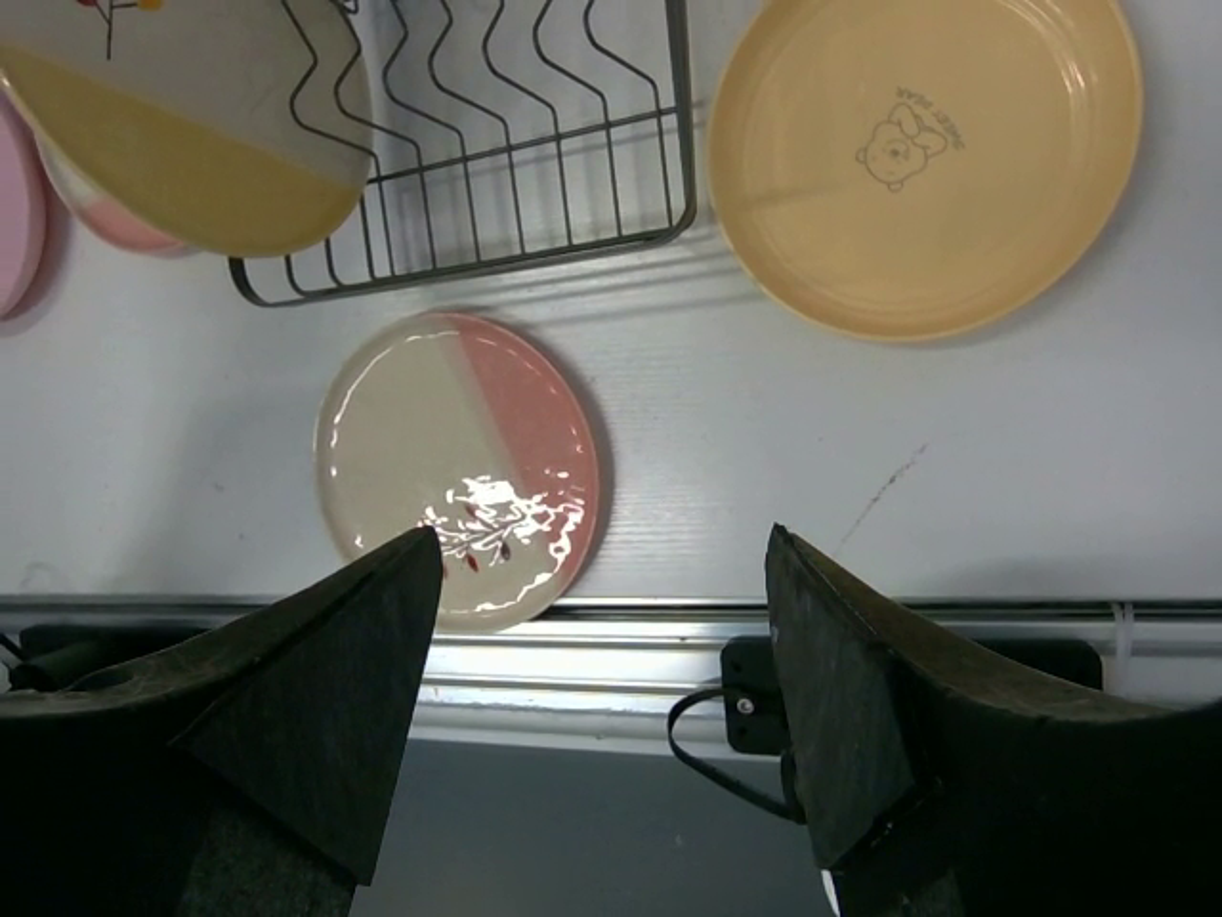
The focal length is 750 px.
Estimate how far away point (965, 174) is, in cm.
37.8
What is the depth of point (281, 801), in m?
0.084
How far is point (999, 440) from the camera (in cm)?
39.5
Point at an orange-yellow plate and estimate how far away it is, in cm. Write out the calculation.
Pixel: (925, 153)
Opposite edges: (711, 170), (1131, 170)
Apparent size = 1131 - 711 = 420 px
Actual size ≈ 19.8 cm
Depth = focal length * actual size / apparent size = 750 * 19.8 / 420 = 35.4 cm
